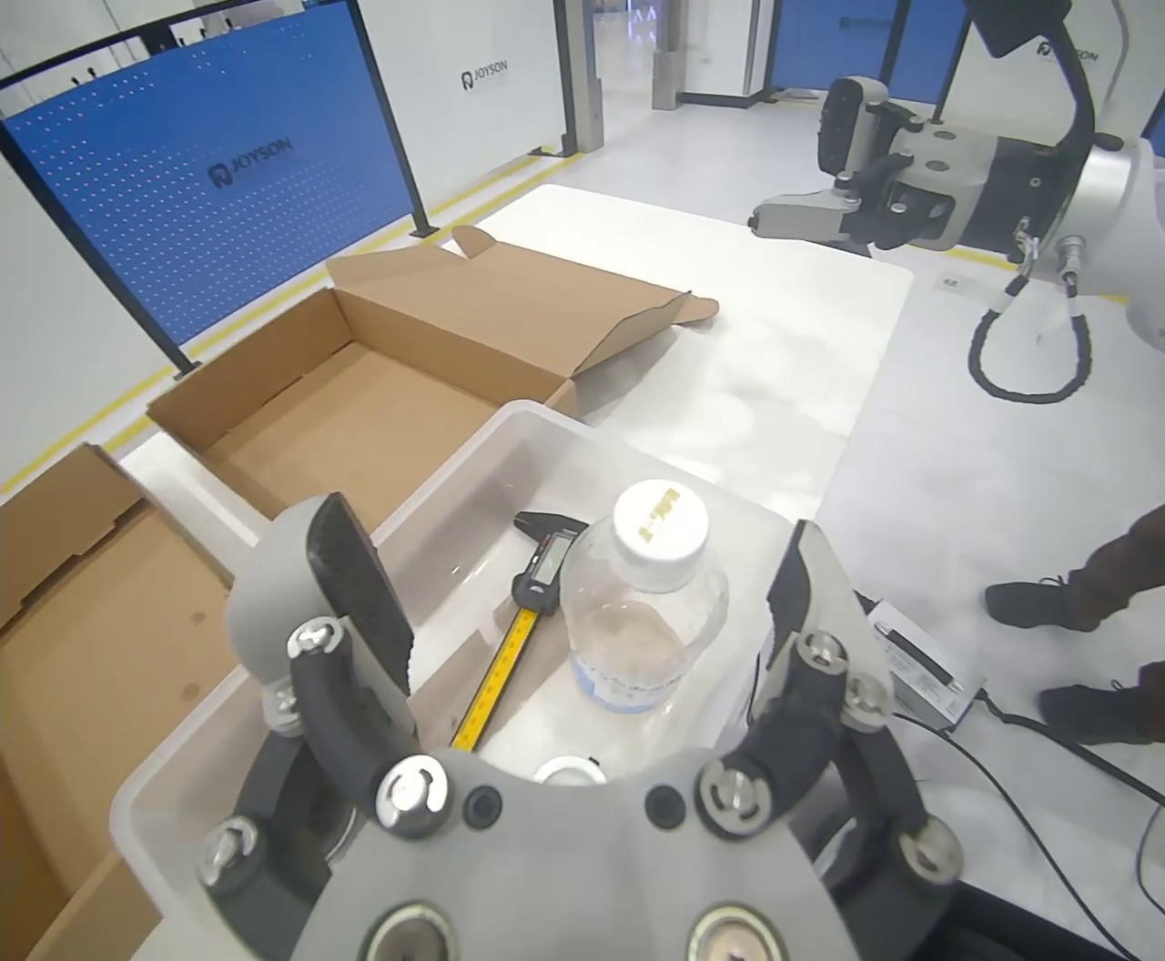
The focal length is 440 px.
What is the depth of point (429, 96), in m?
2.19
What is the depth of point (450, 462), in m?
0.26
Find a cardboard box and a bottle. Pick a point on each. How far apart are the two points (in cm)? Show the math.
Cardboard box: pixel (358, 391), depth ≈ 45.2 cm
Bottle: pixel (641, 581), depth ≈ 13.6 cm
Gap in the image plane ≈ 28.5 cm
Depth gap = 45.2 - 13.6 = 31.6 cm
Distance = √(gap in the image plane² + depth gap²) = √(28.5² + 31.6²) = 42.6 cm
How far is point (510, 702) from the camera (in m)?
0.27
